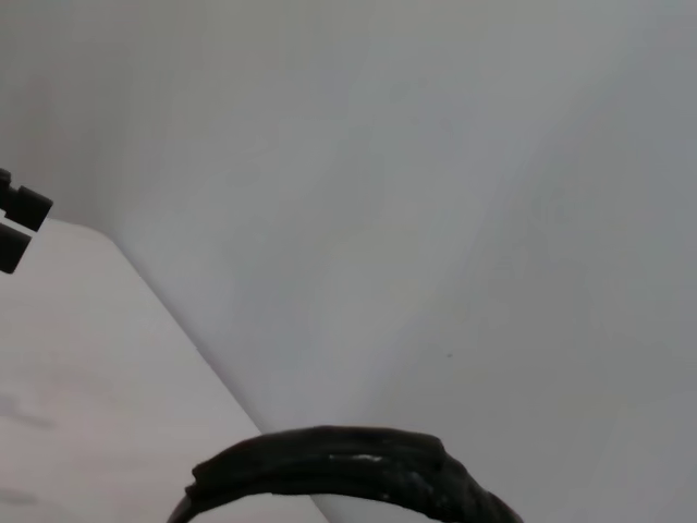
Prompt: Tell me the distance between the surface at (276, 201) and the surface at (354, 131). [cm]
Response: 10.4 centimeters

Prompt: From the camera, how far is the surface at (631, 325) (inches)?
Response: 15.7 inches

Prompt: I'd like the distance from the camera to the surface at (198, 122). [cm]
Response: 70.2 centimeters

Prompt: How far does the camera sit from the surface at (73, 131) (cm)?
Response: 87.3 centimeters

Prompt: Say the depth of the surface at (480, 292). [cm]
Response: 46.6 centimeters

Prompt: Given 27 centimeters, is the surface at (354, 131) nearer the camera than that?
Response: no

